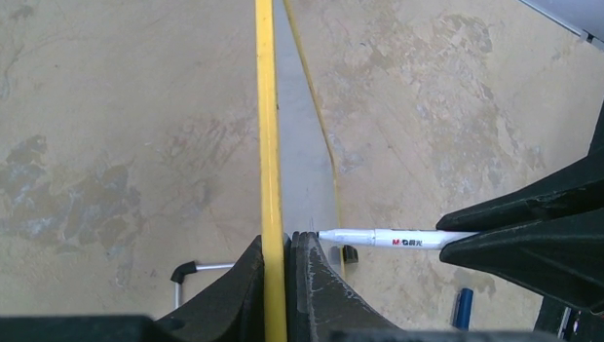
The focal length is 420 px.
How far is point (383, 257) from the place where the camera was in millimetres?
419

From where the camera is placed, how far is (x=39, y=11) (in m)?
0.46

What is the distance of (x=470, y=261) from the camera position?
0.672 feet

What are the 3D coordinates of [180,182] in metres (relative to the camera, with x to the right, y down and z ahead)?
(-0.119, 0.011, 0.414)

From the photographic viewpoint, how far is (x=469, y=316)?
15.99 inches

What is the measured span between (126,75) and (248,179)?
173mm

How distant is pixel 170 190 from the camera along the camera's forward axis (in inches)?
16.12

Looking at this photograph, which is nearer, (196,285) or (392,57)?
(196,285)

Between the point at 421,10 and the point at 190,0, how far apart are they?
11.47 inches

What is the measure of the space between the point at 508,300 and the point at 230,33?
16.48 inches

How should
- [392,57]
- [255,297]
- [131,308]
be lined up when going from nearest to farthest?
[255,297] < [131,308] < [392,57]

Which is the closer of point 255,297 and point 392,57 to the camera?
point 255,297

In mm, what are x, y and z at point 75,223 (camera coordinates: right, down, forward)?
(-207, 48, 385)

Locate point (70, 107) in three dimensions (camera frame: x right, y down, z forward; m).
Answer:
(-0.232, -0.064, 0.423)

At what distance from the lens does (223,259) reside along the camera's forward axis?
1.295ft

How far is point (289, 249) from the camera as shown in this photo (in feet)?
0.43

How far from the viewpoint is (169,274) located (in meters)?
0.38

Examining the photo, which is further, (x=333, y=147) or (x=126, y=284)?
(x=333, y=147)

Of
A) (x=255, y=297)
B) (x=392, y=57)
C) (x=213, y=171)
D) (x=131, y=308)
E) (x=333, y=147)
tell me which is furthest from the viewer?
(x=392, y=57)

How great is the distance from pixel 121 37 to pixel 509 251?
0.44 meters

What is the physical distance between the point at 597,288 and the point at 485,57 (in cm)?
40.5

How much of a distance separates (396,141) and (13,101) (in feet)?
1.30

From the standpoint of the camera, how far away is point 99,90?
0.43m
